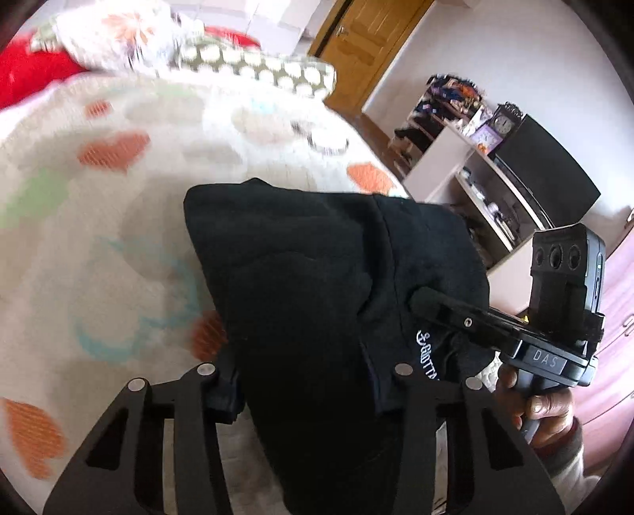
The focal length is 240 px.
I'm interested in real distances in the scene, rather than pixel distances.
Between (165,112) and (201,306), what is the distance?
300 millimetres

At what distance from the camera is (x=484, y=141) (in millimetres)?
1290

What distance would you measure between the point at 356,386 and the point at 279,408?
0.031 m

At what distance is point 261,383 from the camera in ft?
0.272

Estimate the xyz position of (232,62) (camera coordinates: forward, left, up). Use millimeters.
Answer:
(408, 167, 453)

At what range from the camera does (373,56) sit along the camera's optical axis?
2.021m

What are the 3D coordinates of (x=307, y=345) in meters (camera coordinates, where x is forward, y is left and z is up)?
(0.094, -0.001, -0.035)

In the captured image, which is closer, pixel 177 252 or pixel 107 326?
pixel 107 326

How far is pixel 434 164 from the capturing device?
1.358 meters

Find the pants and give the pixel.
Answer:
(317, 285)

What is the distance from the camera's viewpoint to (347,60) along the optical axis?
2028 mm

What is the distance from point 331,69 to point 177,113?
43.4 cm

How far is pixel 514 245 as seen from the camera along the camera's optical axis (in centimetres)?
93.7

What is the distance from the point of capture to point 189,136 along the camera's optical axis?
0.257 m

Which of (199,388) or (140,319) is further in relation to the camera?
(140,319)

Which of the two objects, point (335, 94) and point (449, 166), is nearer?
point (449, 166)

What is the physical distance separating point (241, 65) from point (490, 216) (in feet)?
4.381

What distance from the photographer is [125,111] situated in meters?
0.231

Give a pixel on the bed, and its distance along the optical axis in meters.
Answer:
(99, 246), 0.136 meters
